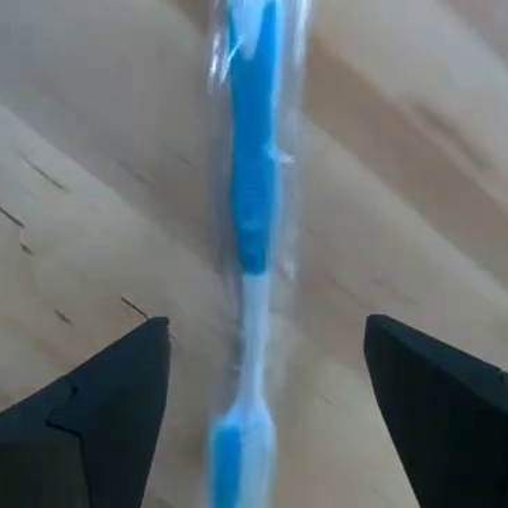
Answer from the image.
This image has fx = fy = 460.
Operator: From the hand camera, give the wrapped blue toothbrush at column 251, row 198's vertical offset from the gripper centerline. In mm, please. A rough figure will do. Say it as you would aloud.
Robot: up by thirty-one millimetres
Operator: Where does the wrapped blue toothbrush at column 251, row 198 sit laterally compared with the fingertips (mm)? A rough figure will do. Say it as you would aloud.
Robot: left by six millimetres
